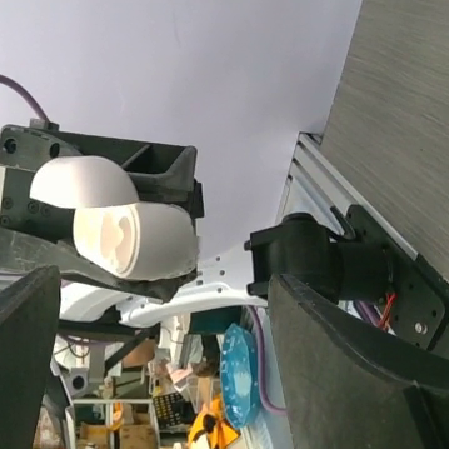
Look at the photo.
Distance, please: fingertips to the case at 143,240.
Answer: 16 mm
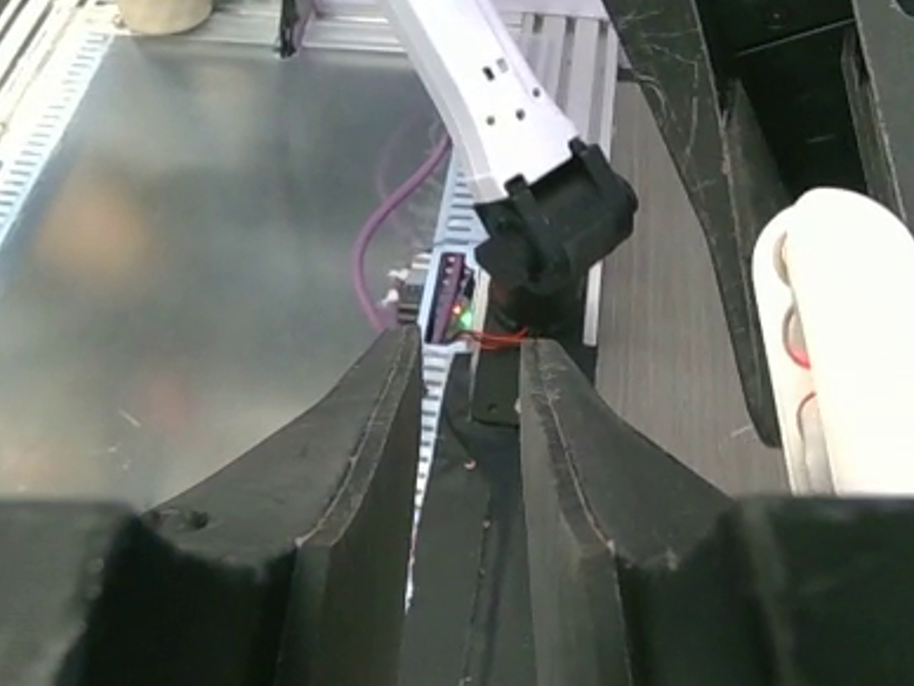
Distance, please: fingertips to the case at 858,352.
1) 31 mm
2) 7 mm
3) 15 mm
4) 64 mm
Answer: 4
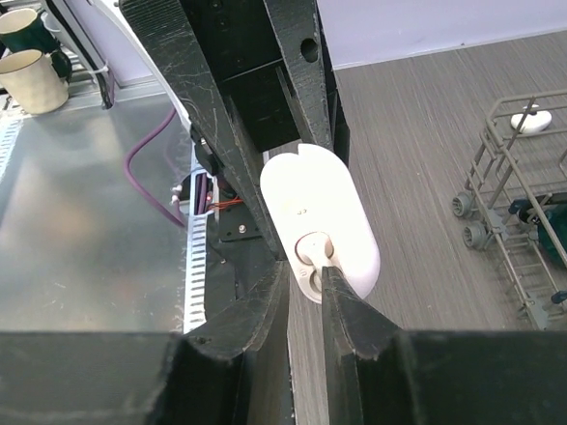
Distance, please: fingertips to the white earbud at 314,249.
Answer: 11 mm
